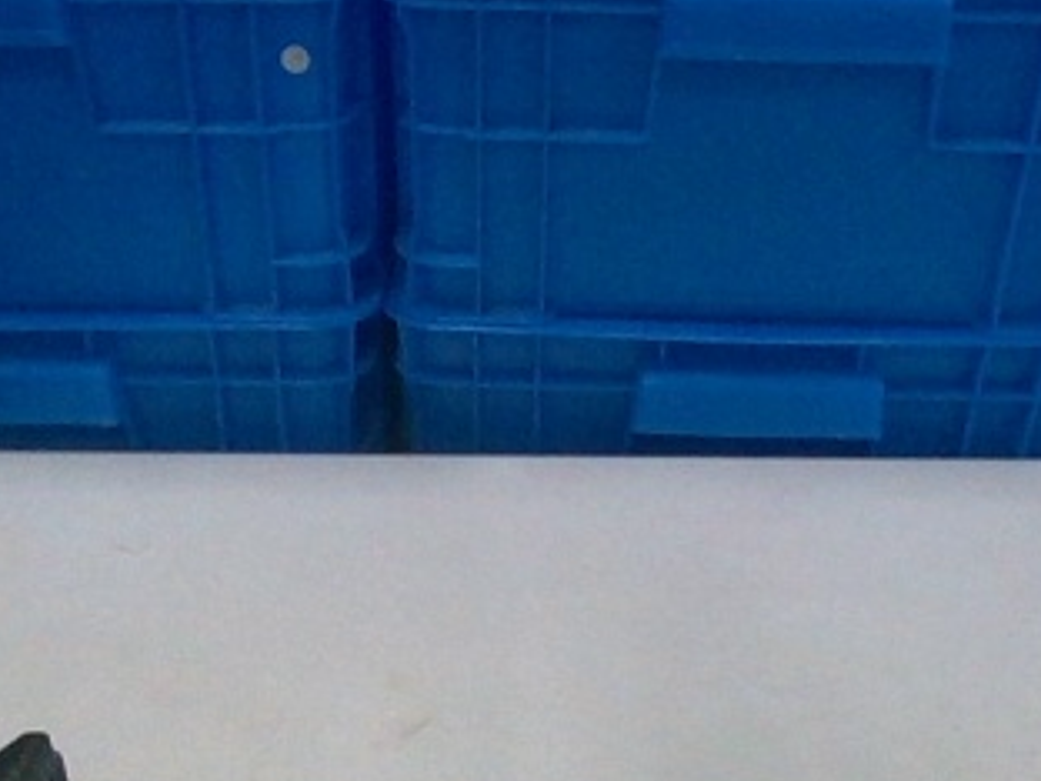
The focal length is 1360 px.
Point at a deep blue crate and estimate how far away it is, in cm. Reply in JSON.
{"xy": [485, 385], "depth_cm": 57.9}
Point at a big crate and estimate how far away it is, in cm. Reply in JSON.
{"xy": [18, 68], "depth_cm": 50.0}
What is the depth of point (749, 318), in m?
0.564
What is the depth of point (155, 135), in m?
0.516
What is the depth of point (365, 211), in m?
0.557
